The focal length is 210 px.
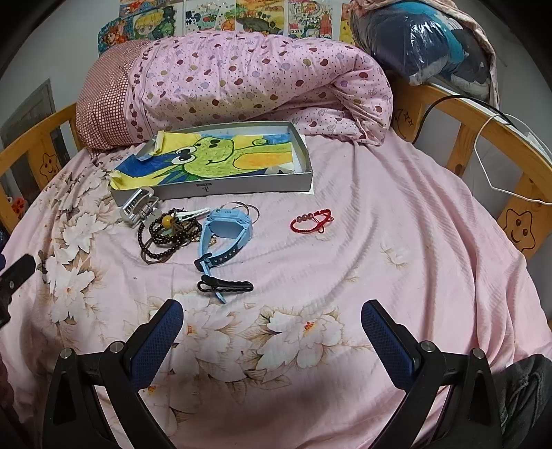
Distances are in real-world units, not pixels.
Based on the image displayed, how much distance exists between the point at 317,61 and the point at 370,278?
1.483ft

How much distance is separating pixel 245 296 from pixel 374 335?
13.7cm

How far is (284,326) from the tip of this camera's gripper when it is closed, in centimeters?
6.9

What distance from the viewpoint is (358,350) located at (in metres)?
0.162

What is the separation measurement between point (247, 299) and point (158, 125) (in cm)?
49.5

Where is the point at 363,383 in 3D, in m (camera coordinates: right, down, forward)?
(0.079, 0.123, 0.141)

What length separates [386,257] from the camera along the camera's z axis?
0.226 meters

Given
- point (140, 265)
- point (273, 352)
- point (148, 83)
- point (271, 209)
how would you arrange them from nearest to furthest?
point (273, 352) < point (140, 265) < point (271, 209) < point (148, 83)

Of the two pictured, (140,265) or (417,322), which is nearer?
(417,322)

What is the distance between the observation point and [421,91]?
1.114 ft

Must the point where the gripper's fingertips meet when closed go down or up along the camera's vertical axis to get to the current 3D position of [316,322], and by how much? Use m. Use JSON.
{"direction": "down", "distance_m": 0.034}

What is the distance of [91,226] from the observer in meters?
0.270

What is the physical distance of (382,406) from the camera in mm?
123

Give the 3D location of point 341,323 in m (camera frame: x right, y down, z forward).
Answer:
(0.064, 0.076, 0.179)

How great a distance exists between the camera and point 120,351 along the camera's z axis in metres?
0.058

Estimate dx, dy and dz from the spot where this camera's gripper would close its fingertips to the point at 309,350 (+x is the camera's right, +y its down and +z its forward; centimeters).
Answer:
(3.1, 5.6, 3.2)

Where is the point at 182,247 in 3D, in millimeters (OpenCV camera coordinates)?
(-113, 8, 250)

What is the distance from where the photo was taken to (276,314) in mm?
193

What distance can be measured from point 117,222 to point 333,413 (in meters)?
0.372

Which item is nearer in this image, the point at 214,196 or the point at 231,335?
the point at 231,335

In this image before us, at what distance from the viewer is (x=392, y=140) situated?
43.6 cm

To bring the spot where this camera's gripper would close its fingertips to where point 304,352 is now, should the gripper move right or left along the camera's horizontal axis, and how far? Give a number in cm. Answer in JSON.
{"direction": "right", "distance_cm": 2.6}

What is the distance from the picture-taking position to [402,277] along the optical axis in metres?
0.207

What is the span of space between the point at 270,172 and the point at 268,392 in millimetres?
269

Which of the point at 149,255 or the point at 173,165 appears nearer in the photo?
the point at 149,255

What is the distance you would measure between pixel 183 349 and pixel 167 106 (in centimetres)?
50.4

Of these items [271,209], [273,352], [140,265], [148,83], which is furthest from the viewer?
[148,83]
